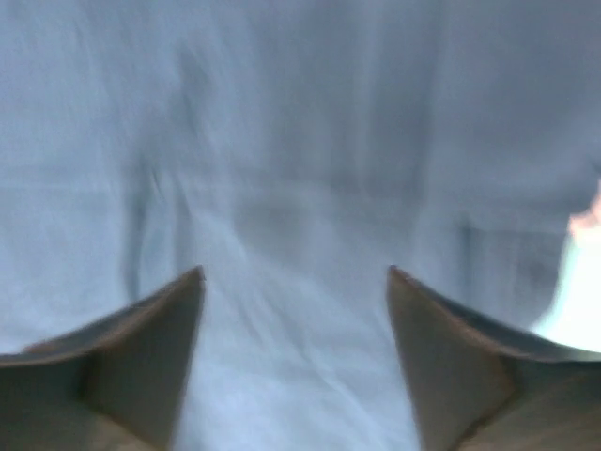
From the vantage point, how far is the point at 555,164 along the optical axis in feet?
0.524

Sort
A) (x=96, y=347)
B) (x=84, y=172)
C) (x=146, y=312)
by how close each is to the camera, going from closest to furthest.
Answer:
(x=96, y=347), (x=146, y=312), (x=84, y=172)

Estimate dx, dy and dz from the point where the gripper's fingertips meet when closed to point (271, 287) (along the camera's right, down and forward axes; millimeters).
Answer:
(-12, 11, 40)

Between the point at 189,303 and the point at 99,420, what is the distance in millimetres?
59

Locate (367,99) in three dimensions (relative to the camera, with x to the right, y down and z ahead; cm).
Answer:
(2.9, -5.4, 15.5)

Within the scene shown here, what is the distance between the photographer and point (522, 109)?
153 millimetres

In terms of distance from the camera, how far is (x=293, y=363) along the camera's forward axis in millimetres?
206

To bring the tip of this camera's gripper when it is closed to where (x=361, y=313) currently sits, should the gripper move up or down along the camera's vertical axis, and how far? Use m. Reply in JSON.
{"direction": "down", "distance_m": 0.025}

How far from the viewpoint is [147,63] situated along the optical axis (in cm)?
15.5

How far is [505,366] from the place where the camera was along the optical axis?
6.3cm

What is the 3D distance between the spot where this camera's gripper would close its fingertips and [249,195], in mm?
47

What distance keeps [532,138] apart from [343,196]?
0.279 feet

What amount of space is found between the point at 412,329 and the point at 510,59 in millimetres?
116

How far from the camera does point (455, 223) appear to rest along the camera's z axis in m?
0.172

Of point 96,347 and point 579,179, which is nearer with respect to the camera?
point 96,347

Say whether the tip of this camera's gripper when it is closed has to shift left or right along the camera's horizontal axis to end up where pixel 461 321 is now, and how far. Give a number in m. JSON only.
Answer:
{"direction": "right", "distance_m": 0.042}

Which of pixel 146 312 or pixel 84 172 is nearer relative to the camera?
pixel 146 312

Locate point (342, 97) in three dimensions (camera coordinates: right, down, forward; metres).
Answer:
(0.018, -0.055, 0.155)

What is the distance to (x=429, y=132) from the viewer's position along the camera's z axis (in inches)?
6.23

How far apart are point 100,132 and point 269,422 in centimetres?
18.6

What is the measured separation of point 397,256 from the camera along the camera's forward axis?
0.589ft

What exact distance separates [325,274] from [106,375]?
0.124m

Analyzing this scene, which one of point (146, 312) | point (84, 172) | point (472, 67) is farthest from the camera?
point (84, 172)

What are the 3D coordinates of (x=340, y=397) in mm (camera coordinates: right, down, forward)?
(24, 100, 212)

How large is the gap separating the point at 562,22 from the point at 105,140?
197 mm

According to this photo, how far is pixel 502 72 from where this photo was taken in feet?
0.487

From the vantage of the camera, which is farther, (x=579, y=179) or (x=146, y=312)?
(x=579, y=179)
